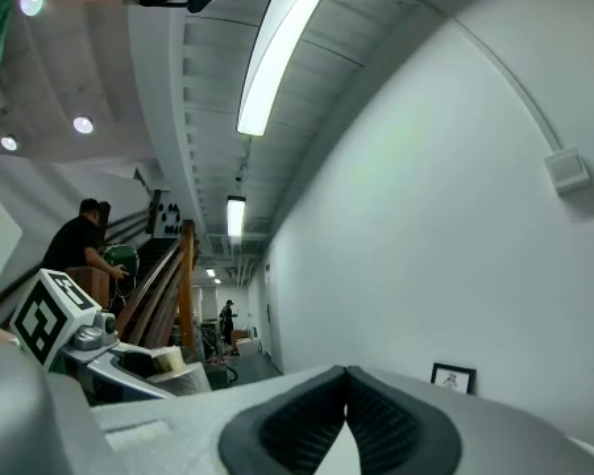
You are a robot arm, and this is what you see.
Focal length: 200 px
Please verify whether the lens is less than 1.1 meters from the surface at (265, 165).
No.
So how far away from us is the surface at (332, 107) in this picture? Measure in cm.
About 149.3 centimeters.
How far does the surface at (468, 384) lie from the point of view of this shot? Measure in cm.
About 33.1 centimeters.
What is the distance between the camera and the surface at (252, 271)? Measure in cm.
About 521.0 centimeters.
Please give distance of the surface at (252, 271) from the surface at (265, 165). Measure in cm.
About 351.7 centimeters.
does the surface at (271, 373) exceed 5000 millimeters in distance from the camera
No.
